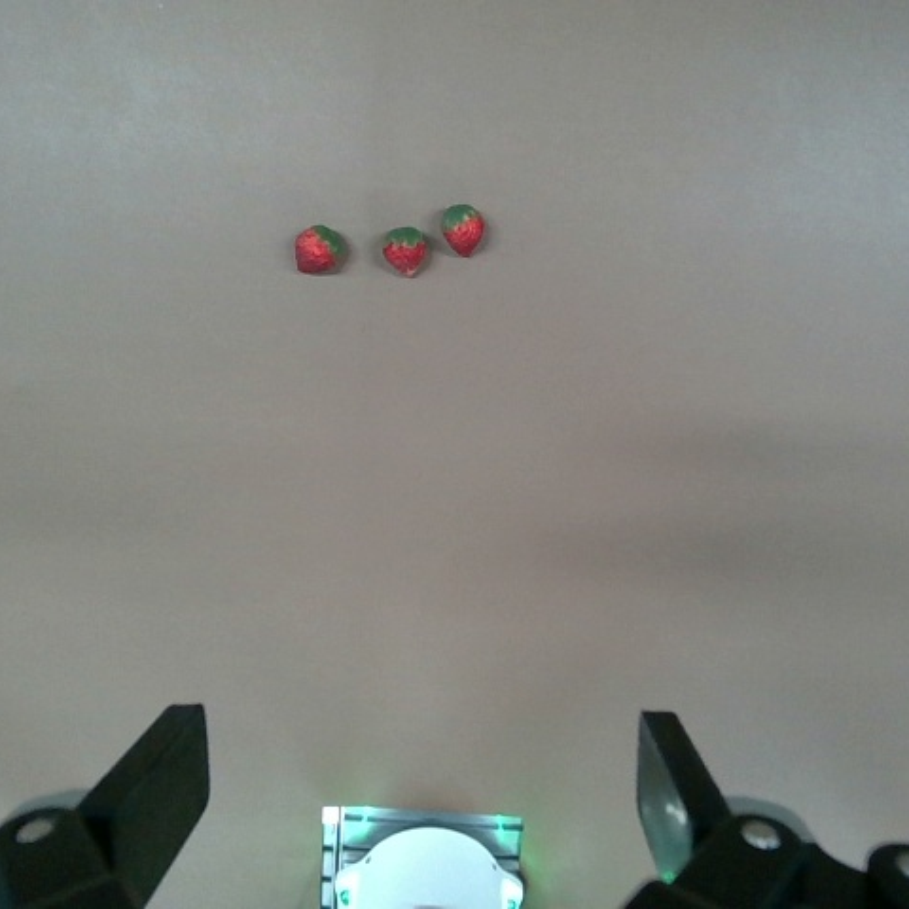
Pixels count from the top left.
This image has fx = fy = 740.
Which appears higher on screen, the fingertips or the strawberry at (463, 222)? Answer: the strawberry at (463, 222)
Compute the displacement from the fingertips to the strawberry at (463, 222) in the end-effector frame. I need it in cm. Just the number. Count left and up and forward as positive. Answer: (-0.3, +18.7, +39.7)
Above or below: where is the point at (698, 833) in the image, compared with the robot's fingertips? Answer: below
